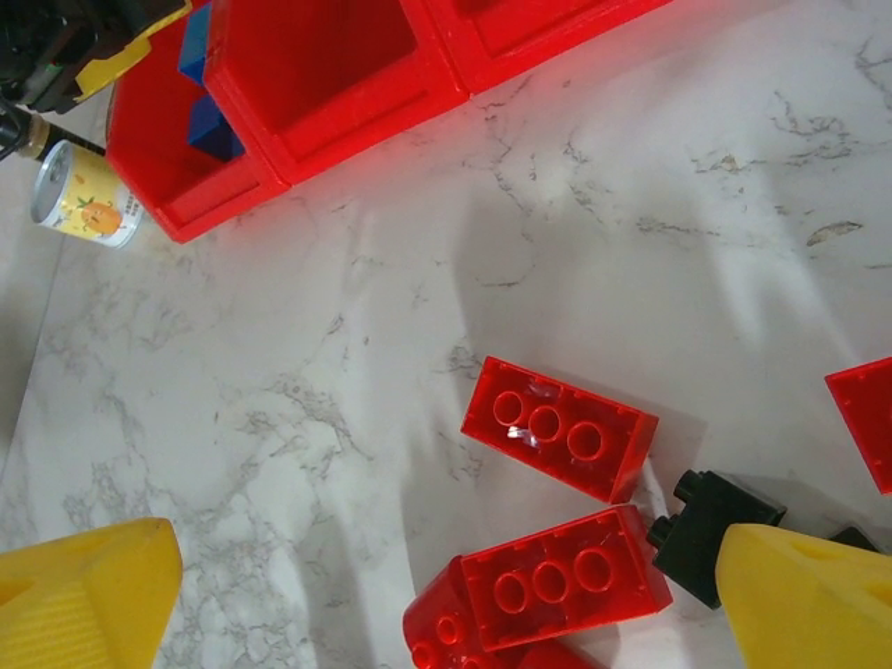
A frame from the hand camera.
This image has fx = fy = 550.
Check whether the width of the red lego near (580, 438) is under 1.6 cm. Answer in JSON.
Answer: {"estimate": false}
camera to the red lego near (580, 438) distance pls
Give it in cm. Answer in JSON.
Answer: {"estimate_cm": 18.7}
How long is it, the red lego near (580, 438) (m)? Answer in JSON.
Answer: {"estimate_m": 0.065}
